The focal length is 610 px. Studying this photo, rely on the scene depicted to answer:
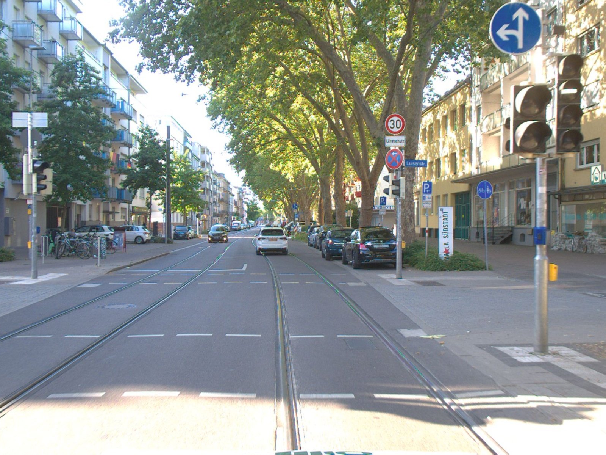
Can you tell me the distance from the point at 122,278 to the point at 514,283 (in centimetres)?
1126

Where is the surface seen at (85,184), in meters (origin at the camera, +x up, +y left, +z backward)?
(2.27, 11.95, -33.32)

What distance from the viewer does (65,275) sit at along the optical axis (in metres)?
19.3

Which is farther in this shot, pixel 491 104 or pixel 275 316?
pixel 491 104

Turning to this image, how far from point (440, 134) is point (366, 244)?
39614 mm

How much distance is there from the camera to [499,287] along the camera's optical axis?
15521 mm

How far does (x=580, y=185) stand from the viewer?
32346 millimetres

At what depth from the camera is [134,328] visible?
931 centimetres

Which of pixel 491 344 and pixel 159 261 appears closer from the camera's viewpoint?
pixel 491 344

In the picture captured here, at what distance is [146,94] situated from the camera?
250 feet

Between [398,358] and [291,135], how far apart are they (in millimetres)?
54733

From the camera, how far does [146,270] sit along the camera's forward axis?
21488mm

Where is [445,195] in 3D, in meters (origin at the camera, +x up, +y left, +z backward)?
(2.87, -13.42, -58.00)

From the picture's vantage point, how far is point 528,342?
801 cm

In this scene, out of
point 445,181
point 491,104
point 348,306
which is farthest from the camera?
point 445,181

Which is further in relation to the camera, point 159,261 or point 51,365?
point 159,261

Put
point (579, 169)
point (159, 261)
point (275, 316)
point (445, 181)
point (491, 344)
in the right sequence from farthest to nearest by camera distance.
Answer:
point (445, 181)
point (579, 169)
point (159, 261)
point (275, 316)
point (491, 344)

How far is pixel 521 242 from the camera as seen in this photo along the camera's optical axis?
1544 inches

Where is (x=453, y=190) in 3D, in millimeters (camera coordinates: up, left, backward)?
(3067, -13326, -54332)

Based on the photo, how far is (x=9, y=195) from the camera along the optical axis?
36.4 m

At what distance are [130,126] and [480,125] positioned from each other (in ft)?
126

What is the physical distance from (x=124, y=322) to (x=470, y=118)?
145 ft

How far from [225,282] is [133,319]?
649 cm
